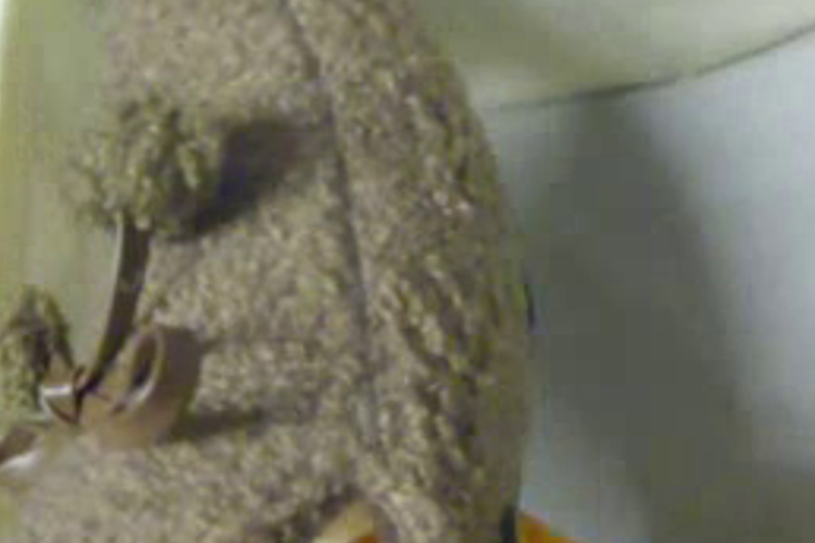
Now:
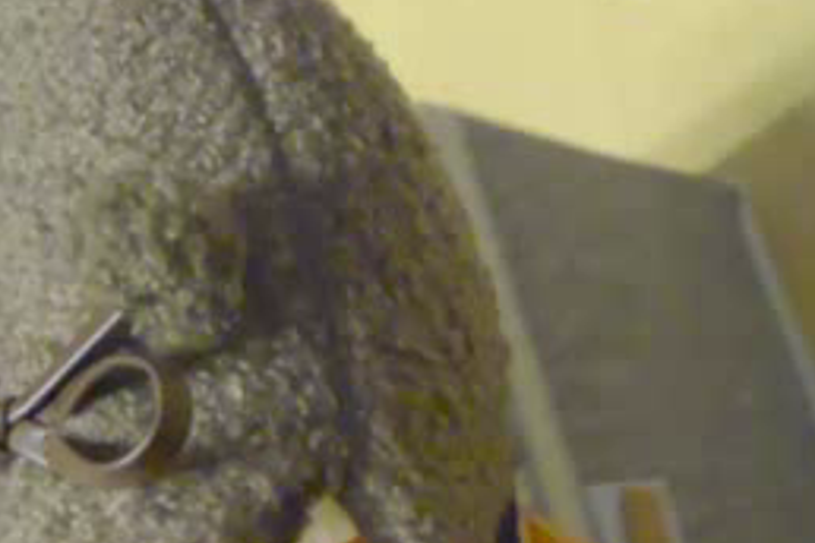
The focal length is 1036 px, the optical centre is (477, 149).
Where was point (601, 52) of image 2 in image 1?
out of view
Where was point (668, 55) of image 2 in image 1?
out of view
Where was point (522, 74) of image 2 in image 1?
out of view
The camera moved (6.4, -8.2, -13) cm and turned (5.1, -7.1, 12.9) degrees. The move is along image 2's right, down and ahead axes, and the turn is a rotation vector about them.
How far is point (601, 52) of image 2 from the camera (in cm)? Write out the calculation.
Same point in image 1: out of view, so can't triangulate
Depth by eye: about 44.8 cm
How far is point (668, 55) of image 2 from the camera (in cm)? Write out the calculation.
Same point in image 1: out of view, so can't triangulate
Depth by eye: about 42.4 cm
